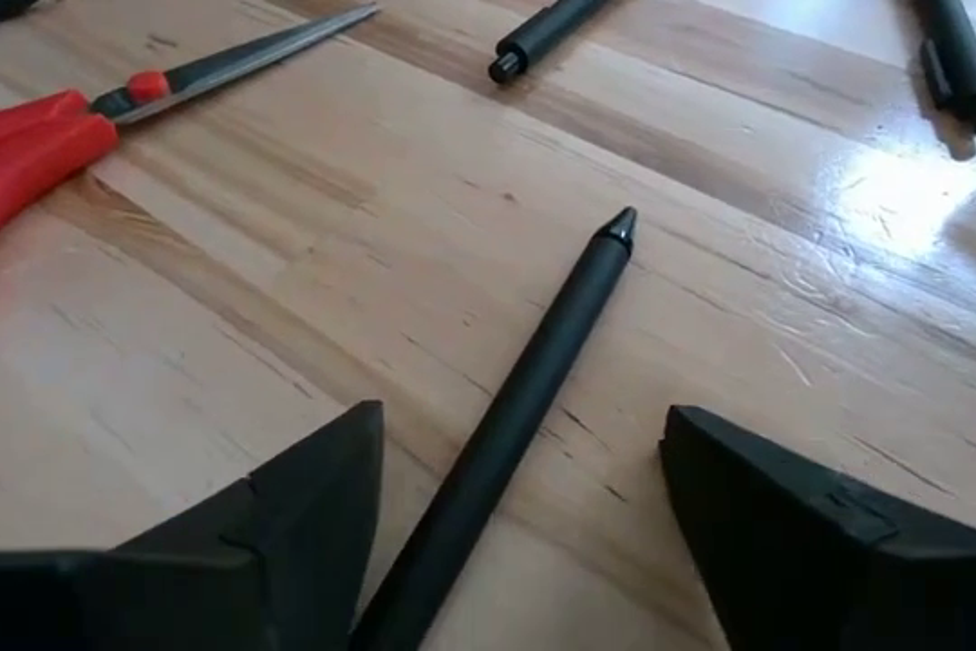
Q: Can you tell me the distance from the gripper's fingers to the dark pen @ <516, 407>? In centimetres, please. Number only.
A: 0.5
